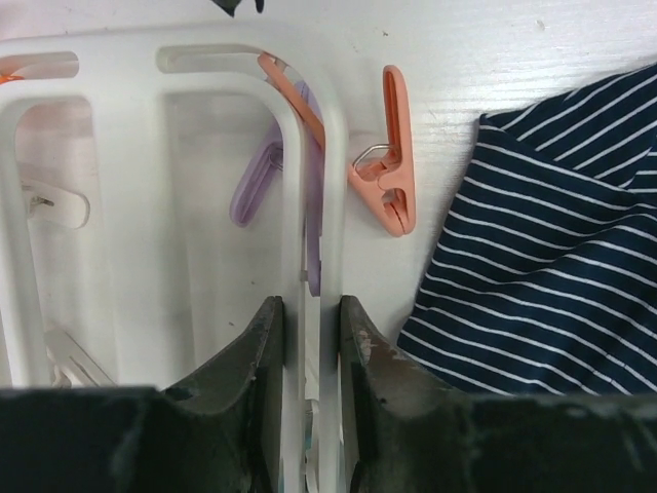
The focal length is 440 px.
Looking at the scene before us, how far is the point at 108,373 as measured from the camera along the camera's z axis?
0.642ft

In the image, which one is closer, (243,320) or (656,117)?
(656,117)

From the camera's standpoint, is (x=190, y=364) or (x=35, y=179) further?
(x=35, y=179)

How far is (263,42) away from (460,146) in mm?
81

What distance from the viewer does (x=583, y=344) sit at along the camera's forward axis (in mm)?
144

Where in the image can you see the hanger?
(128, 124)

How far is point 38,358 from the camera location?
6.55 inches

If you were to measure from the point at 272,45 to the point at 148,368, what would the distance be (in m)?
0.11

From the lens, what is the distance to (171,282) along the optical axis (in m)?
0.14

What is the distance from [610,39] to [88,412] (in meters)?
0.19

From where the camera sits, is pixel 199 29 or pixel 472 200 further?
pixel 472 200

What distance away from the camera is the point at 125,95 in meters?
0.13

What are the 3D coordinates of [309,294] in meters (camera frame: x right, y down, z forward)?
(-0.006, 0.015, 0.140)

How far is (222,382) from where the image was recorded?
78mm

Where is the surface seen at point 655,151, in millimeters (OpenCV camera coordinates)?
(106, -31, 145)

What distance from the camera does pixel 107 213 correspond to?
0.14m

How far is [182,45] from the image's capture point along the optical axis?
12.3 cm

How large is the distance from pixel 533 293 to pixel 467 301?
0.071ft

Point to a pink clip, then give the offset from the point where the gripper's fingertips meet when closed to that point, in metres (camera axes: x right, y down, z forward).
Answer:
(390, 175), offset (0.026, -0.043, 0.002)
